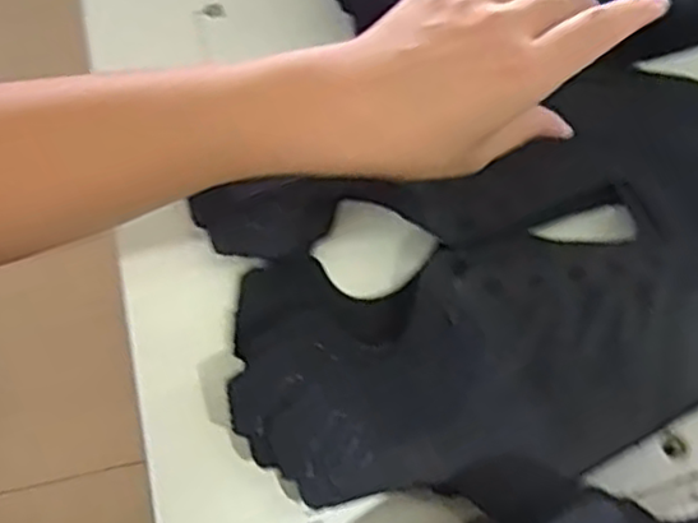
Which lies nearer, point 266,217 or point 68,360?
point 266,217

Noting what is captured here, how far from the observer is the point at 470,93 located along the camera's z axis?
1.026ft

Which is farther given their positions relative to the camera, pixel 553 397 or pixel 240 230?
pixel 240 230

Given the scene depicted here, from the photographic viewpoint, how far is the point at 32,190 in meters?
0.330

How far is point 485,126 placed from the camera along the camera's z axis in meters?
0.319

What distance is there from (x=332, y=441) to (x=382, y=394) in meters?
0.030

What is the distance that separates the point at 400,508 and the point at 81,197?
7.23 inches

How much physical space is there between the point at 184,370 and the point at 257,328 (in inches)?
1.50

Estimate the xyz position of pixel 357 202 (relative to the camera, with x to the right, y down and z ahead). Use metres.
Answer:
(0.004, -0.030, 0.415)

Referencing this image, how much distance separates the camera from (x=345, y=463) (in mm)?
347

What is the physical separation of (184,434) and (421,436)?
0.343ft

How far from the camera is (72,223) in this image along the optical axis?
13.79 inches

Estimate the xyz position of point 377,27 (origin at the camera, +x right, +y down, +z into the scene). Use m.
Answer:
(0.011, -0.092, 0.325)

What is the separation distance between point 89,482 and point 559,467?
0.932 metres

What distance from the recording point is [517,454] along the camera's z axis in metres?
0.348

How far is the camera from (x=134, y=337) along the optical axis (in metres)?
0.383

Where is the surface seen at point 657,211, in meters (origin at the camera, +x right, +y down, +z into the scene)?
(0.151, -0.025, 0.402)

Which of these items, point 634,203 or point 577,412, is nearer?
point 577,412

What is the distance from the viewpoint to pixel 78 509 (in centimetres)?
114.9

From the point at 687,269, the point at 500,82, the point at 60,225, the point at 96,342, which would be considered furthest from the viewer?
the point at 96,342

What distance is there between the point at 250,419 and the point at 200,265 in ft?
0.284

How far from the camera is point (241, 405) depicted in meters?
0.354

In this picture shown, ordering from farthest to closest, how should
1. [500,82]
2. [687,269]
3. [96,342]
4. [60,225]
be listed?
1. [96,342]
2. [687,269]
3. [60,225]
4. [500,82]
